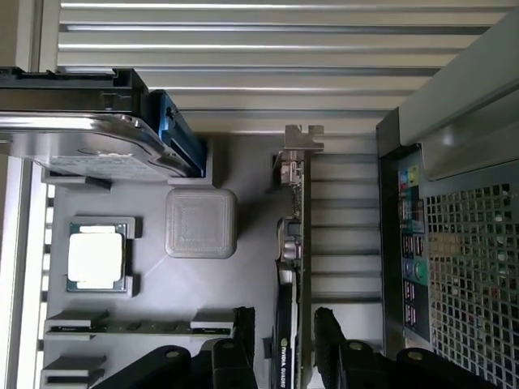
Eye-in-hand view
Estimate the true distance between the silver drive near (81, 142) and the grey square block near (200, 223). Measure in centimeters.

about 7 centimeters

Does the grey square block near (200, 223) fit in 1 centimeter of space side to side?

no

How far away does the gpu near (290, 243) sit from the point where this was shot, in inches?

about 8 inches

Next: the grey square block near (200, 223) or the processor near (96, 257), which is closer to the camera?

the grey square block

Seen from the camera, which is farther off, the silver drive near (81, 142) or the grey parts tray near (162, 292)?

the grey parts tray

